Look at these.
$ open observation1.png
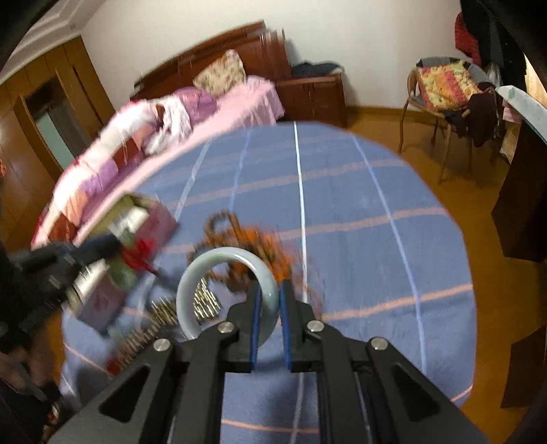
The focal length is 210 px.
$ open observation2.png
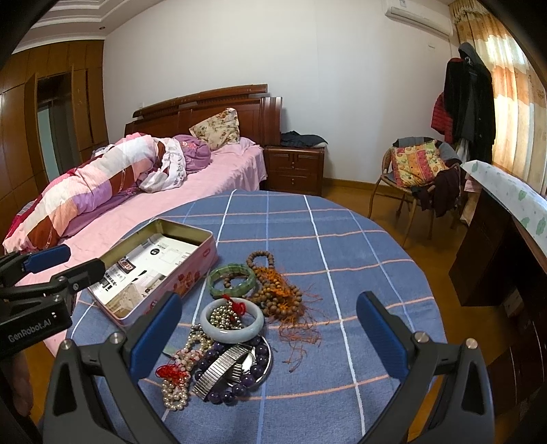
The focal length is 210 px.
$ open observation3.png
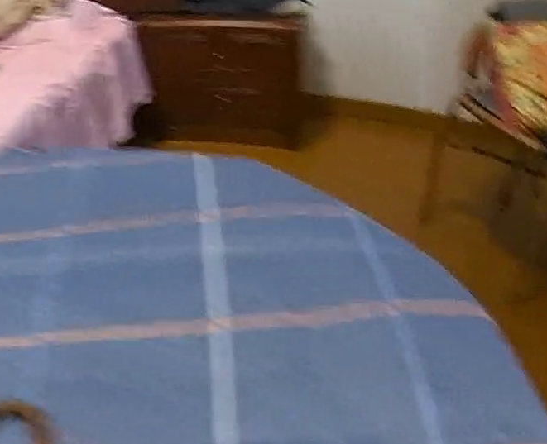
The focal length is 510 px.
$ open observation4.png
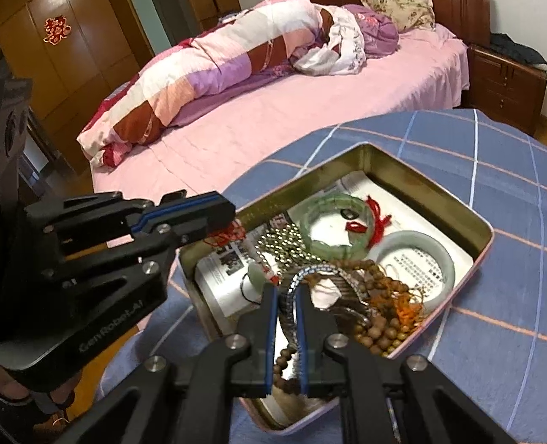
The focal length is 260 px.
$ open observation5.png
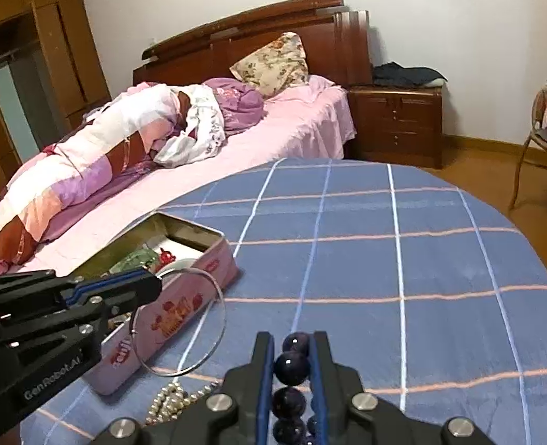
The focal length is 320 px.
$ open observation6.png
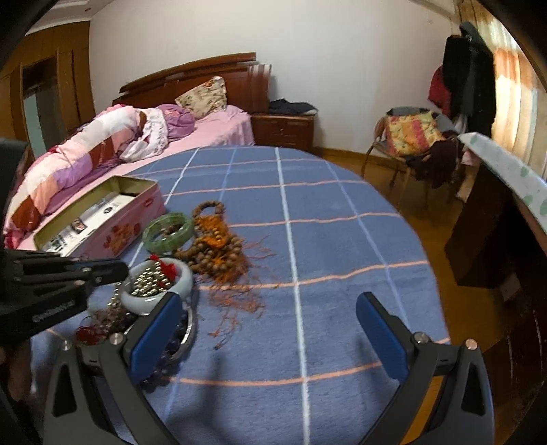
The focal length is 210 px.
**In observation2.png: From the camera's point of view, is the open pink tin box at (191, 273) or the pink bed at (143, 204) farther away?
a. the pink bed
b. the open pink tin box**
a.

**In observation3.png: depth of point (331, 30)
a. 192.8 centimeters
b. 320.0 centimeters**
a.

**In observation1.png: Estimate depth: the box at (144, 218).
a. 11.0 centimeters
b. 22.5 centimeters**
b.

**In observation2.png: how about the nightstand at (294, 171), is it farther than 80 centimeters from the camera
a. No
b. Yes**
b.

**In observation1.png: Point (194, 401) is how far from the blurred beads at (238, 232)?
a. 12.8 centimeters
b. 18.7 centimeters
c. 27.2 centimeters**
b.

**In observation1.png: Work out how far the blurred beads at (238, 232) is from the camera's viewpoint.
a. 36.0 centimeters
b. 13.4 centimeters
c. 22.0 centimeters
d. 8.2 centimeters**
c.

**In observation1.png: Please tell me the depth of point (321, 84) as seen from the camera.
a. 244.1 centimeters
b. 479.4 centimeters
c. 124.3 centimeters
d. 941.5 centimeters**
c.

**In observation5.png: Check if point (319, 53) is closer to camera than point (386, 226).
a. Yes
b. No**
b.

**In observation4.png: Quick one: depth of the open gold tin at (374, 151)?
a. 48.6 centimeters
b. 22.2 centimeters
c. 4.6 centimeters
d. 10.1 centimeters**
b.

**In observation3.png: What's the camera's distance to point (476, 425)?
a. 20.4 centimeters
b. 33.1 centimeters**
a.

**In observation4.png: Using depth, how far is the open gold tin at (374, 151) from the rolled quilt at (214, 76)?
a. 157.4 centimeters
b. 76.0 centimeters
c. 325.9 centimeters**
b.

